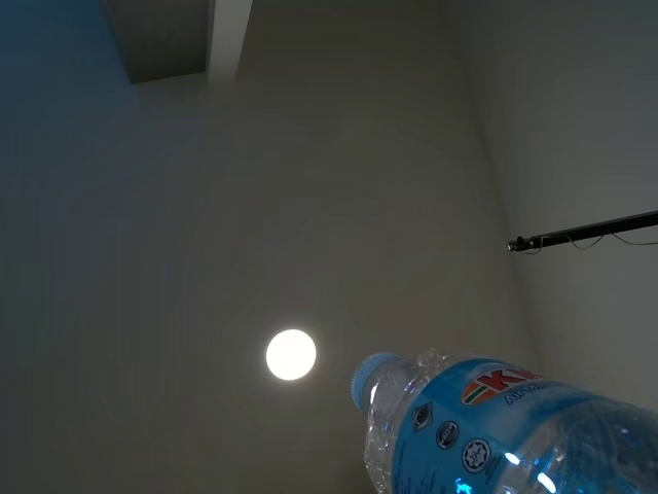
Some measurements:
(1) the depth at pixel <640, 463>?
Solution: around 2.7 inches
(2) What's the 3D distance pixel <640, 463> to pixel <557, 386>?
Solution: around 0.7 inches
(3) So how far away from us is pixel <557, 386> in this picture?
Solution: around 3.2 inches
